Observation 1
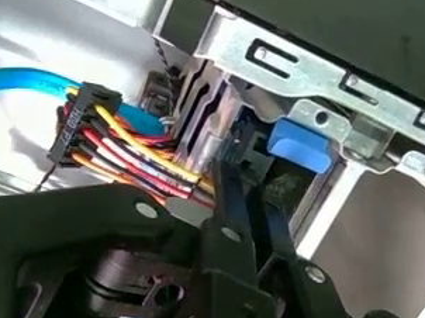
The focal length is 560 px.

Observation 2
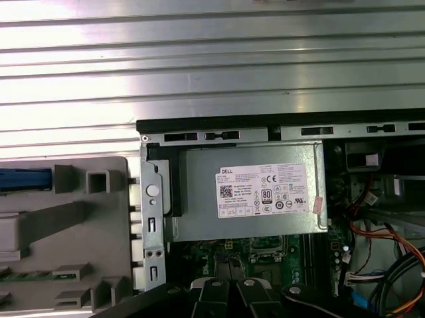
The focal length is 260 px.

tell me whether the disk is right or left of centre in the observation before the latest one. Right
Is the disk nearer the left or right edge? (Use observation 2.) Left
